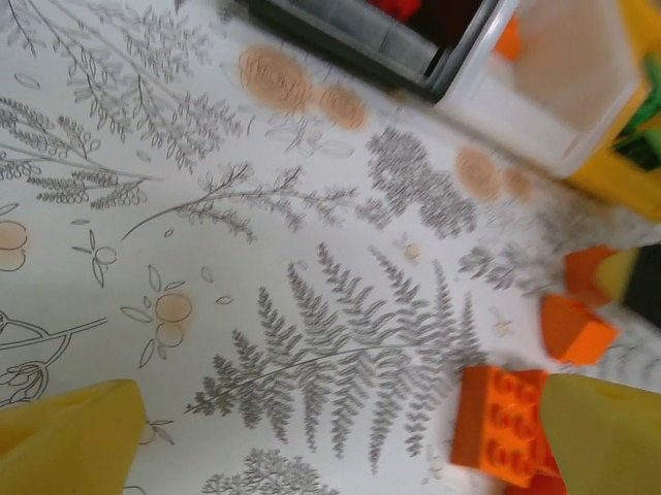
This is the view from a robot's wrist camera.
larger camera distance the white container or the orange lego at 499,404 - the white container
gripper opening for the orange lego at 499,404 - 4 cm
